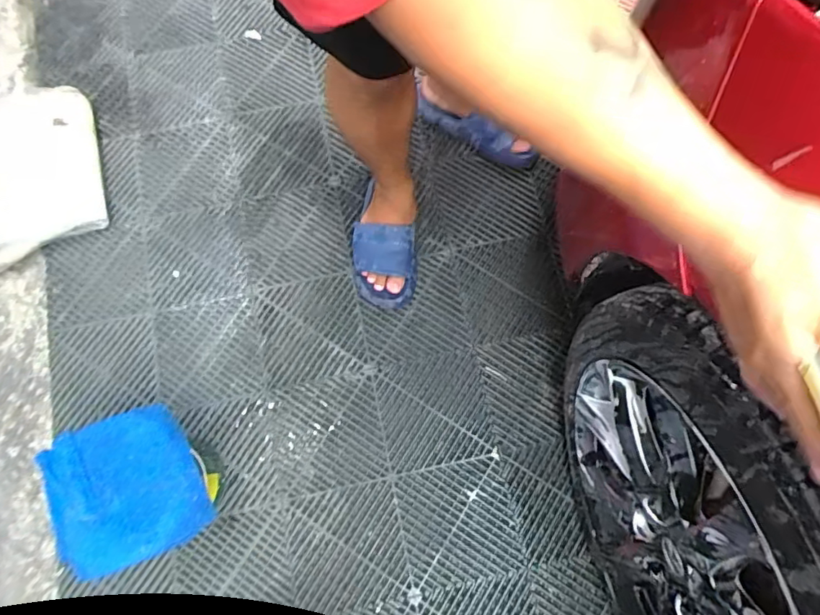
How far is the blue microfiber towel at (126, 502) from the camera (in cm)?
76.7
